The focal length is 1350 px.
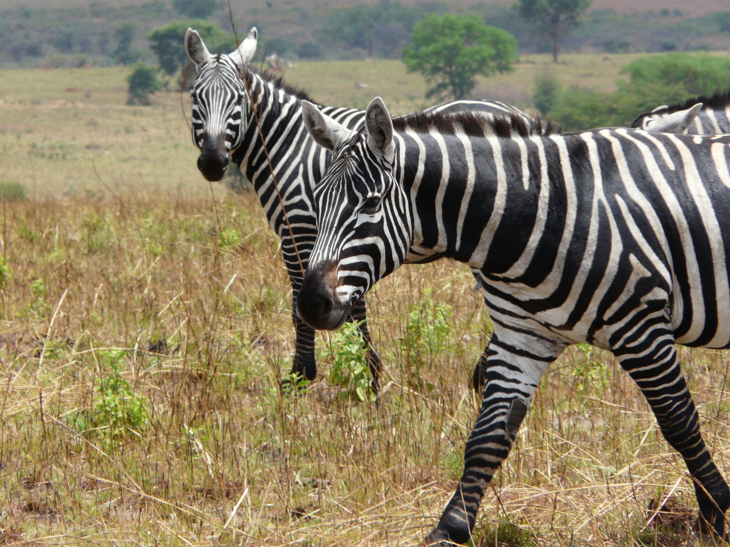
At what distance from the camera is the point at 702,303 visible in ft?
17.9

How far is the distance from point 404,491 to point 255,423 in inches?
66.7

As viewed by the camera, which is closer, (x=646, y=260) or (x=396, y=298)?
(x=646, y=260)

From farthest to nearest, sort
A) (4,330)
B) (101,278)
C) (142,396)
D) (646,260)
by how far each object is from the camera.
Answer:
(101,278), (4,330), (142,396), (646,260)

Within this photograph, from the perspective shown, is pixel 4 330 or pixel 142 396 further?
pixel 4 330

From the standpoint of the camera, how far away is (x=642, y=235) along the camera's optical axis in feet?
17.1

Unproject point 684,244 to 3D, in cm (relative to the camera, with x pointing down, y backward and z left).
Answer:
(-11, -534, -126)

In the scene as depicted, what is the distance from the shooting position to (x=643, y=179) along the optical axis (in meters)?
5.41

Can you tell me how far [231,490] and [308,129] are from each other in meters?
2.07

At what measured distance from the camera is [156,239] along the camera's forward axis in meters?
16.1

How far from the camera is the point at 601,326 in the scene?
5.29 meters

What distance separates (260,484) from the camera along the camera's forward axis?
688 centimetres

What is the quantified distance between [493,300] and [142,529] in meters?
1.82

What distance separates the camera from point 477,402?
7969 mm

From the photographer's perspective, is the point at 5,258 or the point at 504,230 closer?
the point at 504,230

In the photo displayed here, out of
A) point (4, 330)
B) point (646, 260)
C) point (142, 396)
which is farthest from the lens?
point (4, 330)

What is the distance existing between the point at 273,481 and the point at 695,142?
2.64 meters

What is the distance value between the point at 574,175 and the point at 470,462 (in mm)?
1273

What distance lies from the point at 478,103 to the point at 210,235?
21.4 ft

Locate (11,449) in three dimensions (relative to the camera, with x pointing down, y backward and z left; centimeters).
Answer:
(97, -743, 194)

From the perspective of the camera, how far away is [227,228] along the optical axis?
14602mm

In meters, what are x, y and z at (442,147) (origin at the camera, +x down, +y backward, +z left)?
(-0.51, -5.45, -0.31)

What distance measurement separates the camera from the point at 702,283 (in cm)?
540
